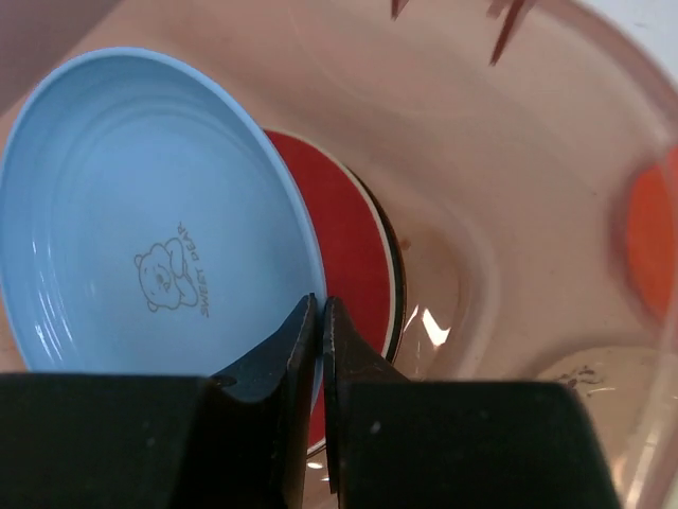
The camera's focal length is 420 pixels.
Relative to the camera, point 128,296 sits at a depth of 0.201 metres.
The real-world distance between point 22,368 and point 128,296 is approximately 0.162 metres.
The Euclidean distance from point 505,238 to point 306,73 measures 0.188 metres.
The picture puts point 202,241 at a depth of 0.179 metres.
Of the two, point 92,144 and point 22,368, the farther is point 22,368.
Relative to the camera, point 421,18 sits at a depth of 0.308 metres.
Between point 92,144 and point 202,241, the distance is 0.071 metres.
